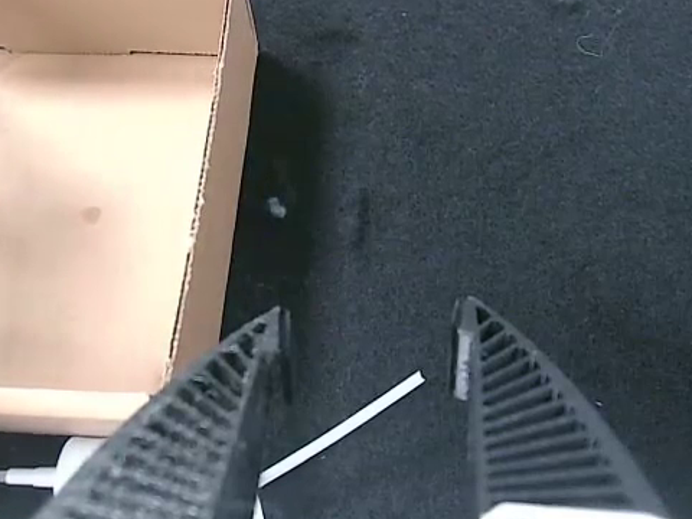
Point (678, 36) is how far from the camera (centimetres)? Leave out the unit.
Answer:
24.2
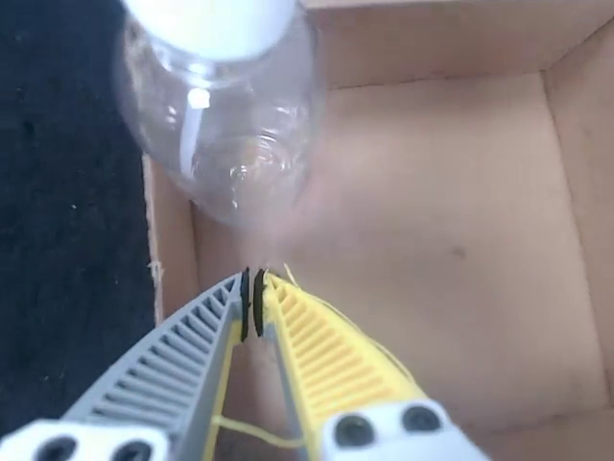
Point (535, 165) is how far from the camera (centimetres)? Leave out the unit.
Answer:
21.5
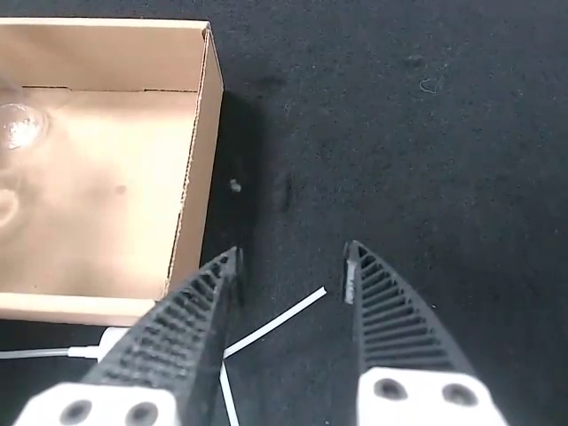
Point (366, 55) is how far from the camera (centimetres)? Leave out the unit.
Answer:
25.6
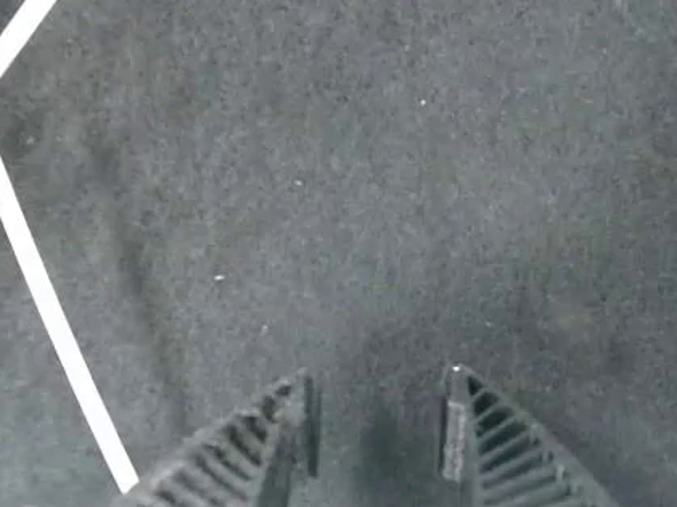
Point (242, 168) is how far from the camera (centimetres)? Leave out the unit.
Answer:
14.2
